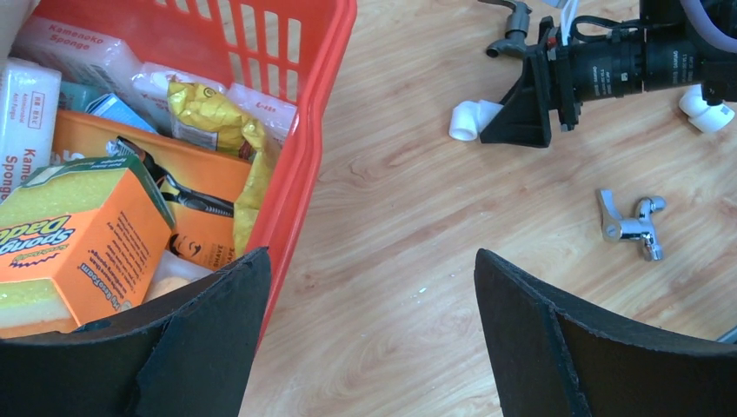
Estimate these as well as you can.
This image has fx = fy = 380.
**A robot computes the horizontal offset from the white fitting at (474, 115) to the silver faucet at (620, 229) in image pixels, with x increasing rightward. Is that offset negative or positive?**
Positive.

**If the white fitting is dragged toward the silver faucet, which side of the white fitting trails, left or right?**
Left.

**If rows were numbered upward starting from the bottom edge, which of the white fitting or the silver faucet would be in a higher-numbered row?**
The white fitting.

